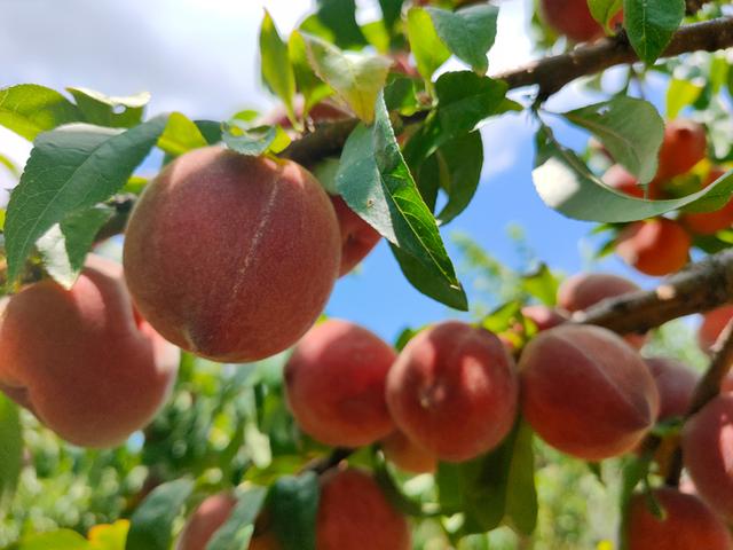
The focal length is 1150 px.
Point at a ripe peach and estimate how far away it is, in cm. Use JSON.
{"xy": [233, 254], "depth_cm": 38.7}
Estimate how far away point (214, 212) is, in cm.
39.1
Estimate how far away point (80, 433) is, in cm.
51.2
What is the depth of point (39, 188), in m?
0.367
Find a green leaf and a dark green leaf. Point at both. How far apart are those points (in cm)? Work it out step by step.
Green leaf: pixel (392, 198), depth ≈ 34.4 cm
Dark green leaf: pixel (71, 179), depth ≈ 37.1 cm
Offset in the image plane ≈ 10.3 cm
Depth offset = 37.1 − 34.4 = 2.7 cm
Straight-line distance = √(offset in the image plane² + depth offset²) = √(10.3² + 2.7²) = 10.6 cm
